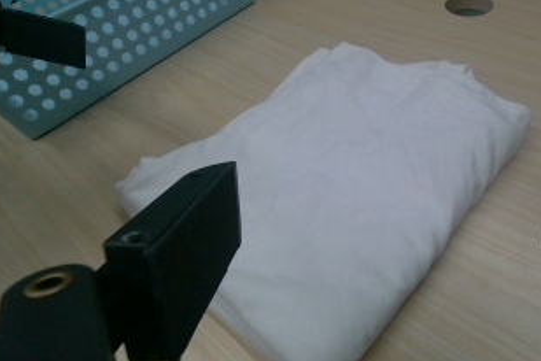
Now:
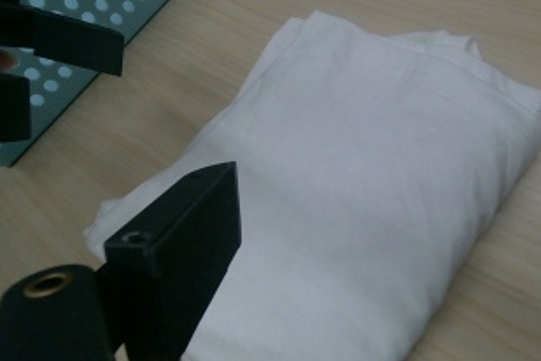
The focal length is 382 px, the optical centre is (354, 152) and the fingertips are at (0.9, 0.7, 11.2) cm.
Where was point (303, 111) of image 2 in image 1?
[329, 107]
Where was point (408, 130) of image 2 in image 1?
[418, 123]
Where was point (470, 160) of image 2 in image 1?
[468, 142]
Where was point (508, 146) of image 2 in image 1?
[497, 134]
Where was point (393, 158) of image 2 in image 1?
[404, 142]
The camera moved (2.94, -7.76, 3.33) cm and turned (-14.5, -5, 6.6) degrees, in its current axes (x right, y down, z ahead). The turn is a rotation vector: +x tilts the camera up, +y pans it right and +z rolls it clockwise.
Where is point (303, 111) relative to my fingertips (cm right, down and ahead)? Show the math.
In image 1: (329, 107)
Lens distortion: small
With the camera's turn undone = (329, 107) rotated by (14.5, 5, -6.6) degrees = (351, 6)
Disparity in y = 6 - 111 = -105 px
Pixels from centre = 6 - 152 = -146 px
Depth = (focal length * move down - pixels from centre * move ahead) / disparity = (382 * (-7.76) - (-146) * 3.33) / (-105) = (-2964.32 - (-486.18)) / (-105) = -2478.14 / (-105) = 23.6 cm
Right of the camera = (x - centre x) * depth / focal length = (303 - 354) * 23.6 / 382 = -3.2 cm
Down from the camera = (y - centre y) * depth / focal length = (111 - 152) * 23.6 / 382 = -2.5 cm
Offset = (right, down, depth) - fingertips = (-3.2, -2.5, 23.6) - (0.9, 0.7, 11.2) = (-4.1, -3.2, 12.4) cm
Between the fingers? no
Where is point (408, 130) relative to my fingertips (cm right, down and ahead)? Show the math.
In image 1: (418, 123)
Lens distortion: small
With the camera's turn undone = (418, 123) rotated by (14.5, 5, -6.6) degrees = (448, 10)
Disparity in y = 10 - 130 = -120 px
Pixels from centre = 10 - 152 = -142 px
Depth = (focal length * move down - pixels from centre * move ahead) / disparity = (382 * (-7.76) - (-142) * 3.33) / (-120) = (-2964.32 - (-472.86)) / (-120) = -2491.46 / (-120) = 20.8 cm
Right of the camera = (x - centre x) * depth / focal length = (408 - 354) * 20.8 / 382 = 2.9 cm
Down from the camera = (y - centre y) * depth / focal length = (130 - 152) * 20.8 / 382 = -1.2 cm
Offset = (right, down, depth) - fingertips = (2.9, -1.2, 20.8) - (0.9, 0.7, 11.2) = (2.0, -1.9, 9.6) cm
Between the fingers? no
